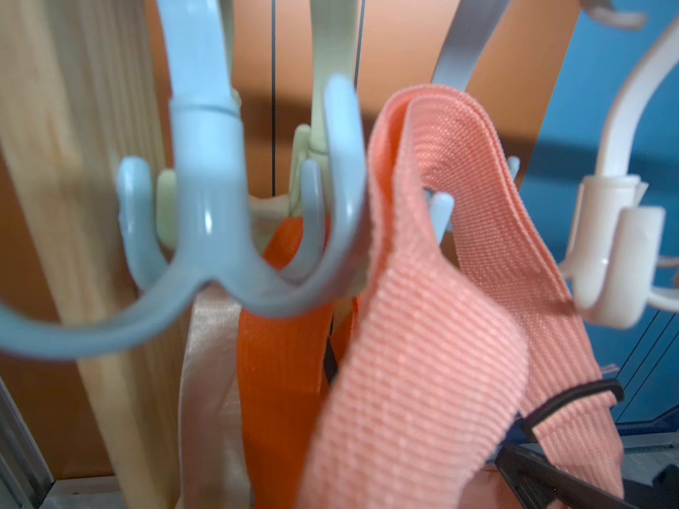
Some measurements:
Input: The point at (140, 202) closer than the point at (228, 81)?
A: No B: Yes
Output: A
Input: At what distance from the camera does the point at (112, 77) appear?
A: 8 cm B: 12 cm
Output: A
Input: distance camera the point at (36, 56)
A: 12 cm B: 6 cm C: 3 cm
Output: B
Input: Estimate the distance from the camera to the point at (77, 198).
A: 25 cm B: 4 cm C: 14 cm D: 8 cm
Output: D
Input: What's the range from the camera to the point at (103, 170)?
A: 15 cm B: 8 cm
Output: B
